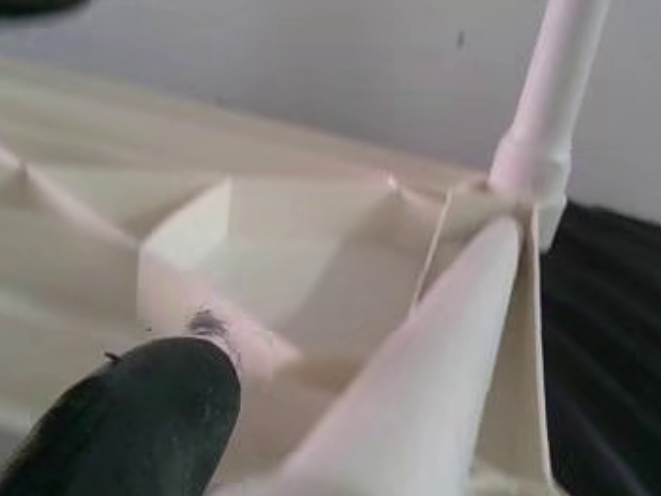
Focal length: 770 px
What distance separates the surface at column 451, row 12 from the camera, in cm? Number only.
54.1
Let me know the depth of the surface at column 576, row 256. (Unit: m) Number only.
0.464
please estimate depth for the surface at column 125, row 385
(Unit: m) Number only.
0.082
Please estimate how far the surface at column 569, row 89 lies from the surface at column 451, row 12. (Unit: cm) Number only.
16.9
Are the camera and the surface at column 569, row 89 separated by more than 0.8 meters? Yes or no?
no
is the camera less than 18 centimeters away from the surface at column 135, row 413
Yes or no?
yes
